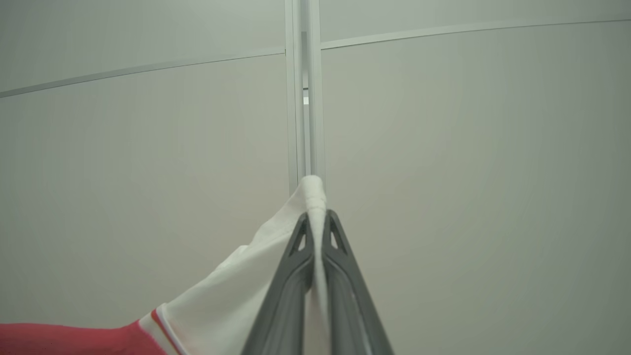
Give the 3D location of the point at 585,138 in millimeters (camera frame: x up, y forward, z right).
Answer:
(107, 416, 491)

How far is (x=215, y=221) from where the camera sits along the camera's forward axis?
0.55 m

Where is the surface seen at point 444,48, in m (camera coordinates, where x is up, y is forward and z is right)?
(0.293, 0.468, 0.254)

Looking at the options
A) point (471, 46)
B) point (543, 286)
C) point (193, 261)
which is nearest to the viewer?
point (543, 286)

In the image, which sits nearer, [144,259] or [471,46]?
[471,46]

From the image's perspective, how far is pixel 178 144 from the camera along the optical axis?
0.56 metres

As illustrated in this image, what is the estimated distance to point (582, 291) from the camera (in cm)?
40.0

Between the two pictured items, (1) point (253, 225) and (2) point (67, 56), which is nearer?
(1) point (253, 225)

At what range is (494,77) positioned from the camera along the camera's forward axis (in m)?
0.45

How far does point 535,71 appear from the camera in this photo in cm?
43.8

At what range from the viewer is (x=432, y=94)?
472mm

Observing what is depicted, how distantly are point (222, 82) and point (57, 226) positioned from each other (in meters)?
0.58

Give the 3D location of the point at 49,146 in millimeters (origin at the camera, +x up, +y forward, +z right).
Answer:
(137, 626, -713)

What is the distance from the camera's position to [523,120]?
0.44 meters

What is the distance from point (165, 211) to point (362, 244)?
463mm

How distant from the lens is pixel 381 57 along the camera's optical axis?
0.49 meters

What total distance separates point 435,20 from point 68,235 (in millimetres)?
995

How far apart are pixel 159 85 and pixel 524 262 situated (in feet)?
2.79

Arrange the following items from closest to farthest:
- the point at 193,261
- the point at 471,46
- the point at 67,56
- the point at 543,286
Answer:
the point at 543,286
the point at 471,46
the point at 193,261
the point at 67,56

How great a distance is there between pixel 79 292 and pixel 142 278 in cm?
19.7

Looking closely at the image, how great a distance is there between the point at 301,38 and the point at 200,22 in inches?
9.86

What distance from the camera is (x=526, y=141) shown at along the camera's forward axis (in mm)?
438

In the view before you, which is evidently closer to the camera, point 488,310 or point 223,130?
point 488,310
